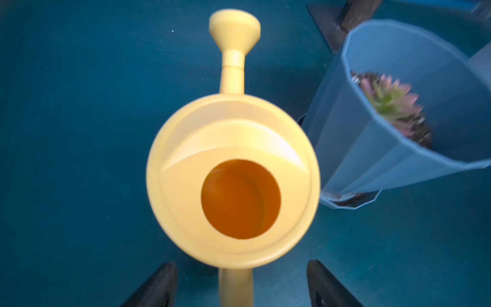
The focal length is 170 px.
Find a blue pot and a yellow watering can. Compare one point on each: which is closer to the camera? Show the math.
Blue pot: at (369, 159), depth ≈ 13.2 cm
Yellow watering can: at (231, 158), depth ≈ 8.7 cm
Depths: 8.7 < 13.2
Closer: yellow watering can
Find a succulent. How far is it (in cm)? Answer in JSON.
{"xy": [389, 96], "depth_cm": 14.7}
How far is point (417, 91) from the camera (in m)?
0.180
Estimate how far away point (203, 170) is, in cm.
8.5
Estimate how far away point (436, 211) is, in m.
0.238
